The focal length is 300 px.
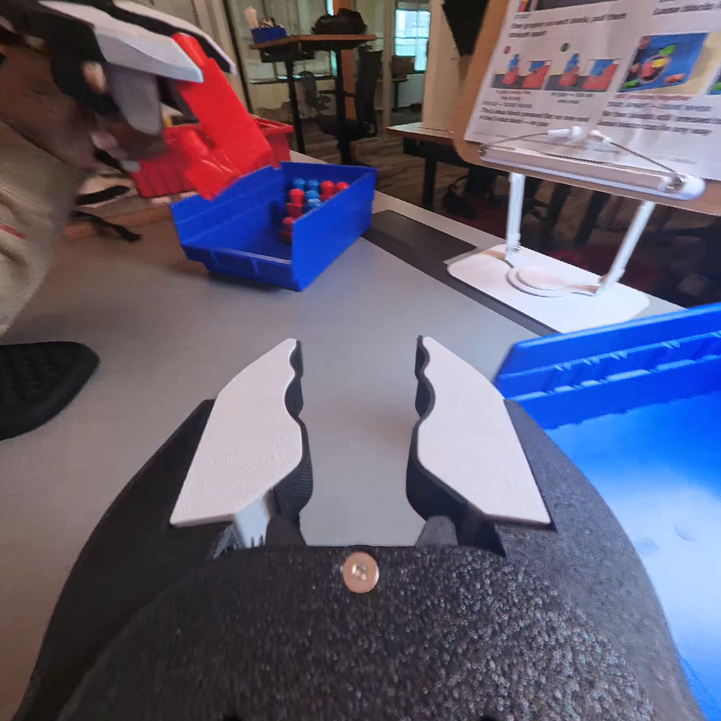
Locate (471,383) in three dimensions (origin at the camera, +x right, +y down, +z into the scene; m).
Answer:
(0.036, 0.007, 0.099)

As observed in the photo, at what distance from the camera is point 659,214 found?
2.372 meters

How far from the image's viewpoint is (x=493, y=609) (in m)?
0.045

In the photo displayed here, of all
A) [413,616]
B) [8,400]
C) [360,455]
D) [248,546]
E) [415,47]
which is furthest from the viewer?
[415,47]

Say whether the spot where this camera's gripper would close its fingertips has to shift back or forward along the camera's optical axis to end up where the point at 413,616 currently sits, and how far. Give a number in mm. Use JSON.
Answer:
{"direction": "back", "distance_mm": 100}

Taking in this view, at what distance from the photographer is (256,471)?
0.232 ft

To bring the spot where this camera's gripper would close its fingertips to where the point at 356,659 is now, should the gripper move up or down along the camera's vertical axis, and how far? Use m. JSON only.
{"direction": "down", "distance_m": 0.049}

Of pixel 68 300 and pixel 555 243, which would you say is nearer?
pixel 68 300

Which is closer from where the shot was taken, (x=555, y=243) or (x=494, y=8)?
(x=494, y=8)

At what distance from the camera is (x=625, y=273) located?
1485mm

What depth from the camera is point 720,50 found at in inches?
8.98

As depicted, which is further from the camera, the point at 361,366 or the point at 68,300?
the point at 68,300

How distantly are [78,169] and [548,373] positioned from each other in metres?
0.443

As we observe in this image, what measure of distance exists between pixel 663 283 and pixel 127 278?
2368 millimetres

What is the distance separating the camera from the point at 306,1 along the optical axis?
4613 mm

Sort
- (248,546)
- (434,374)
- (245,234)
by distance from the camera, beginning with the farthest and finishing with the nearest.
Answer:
(245,234)
(434,374)
(248,546)

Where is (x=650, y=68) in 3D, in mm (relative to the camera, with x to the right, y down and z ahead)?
(246, -247, 257)

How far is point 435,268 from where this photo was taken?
0.485 meters

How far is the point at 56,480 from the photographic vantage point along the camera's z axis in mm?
249

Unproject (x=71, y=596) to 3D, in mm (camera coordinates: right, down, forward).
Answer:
(-48, 39, 50)

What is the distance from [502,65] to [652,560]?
1.584 feet

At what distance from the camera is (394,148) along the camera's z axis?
15.505ft

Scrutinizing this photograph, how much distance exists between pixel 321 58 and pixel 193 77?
670.9cm

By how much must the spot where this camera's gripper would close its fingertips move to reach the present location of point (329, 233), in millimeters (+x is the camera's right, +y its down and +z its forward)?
(-47, -183, 313)

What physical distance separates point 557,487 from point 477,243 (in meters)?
0.565

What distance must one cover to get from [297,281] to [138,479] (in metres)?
0.384

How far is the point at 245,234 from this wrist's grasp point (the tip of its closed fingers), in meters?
0.515
